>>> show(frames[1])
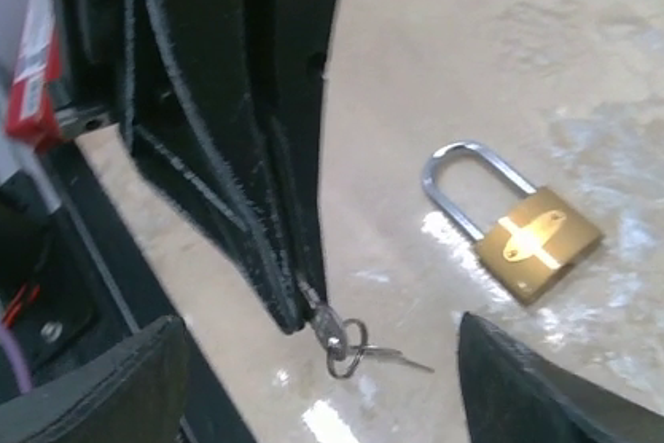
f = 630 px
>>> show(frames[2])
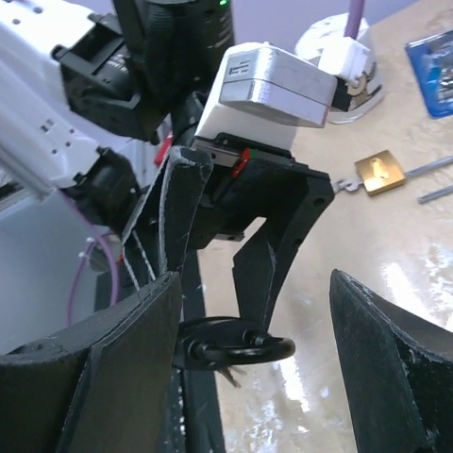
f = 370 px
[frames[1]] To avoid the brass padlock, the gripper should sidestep left.
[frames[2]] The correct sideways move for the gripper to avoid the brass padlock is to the left.
